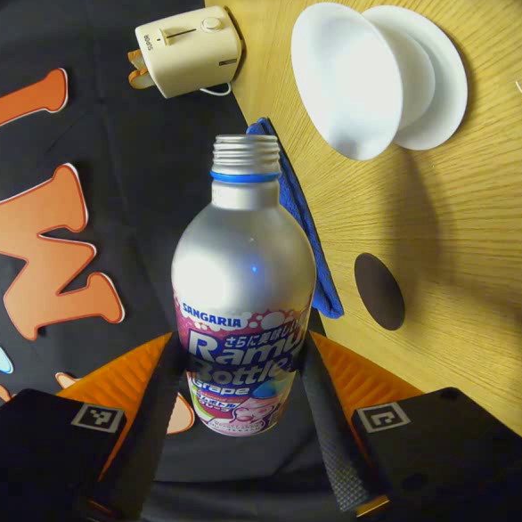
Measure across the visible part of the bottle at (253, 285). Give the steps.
Actual size ≈ 5.4 cm
Edge pixels: (173, 285), (314, 285)
Apparent size = 314 - 173 = 141 px
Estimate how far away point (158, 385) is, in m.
0.091
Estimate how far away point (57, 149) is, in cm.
52.6
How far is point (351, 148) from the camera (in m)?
0.117
